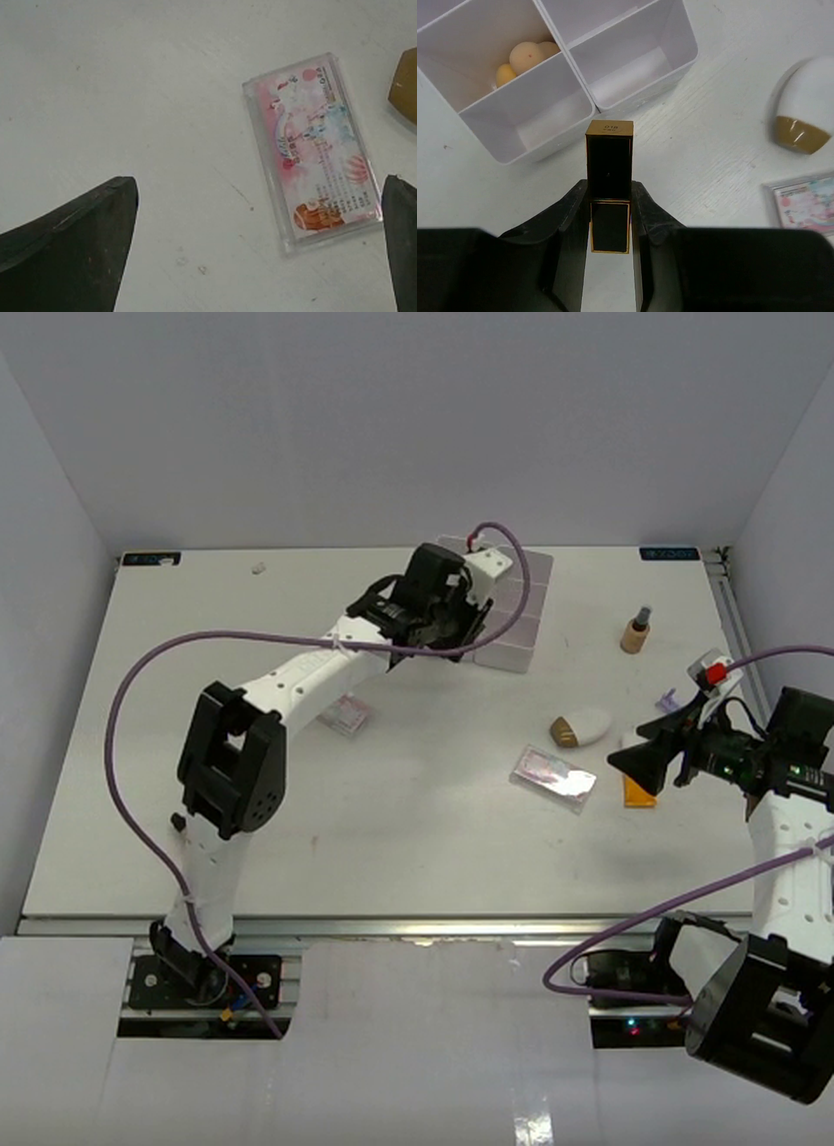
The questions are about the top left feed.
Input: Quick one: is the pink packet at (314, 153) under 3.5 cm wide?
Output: no
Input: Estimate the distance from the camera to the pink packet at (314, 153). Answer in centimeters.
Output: 31.5
